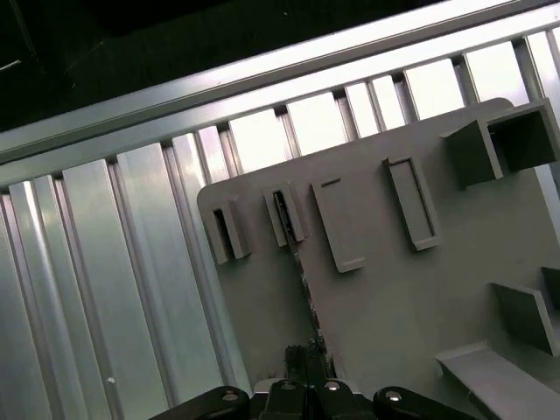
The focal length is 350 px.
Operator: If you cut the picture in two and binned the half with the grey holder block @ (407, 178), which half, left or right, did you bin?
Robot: right
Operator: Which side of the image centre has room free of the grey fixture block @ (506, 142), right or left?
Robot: left
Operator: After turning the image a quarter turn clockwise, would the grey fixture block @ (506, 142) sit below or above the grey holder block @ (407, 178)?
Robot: below
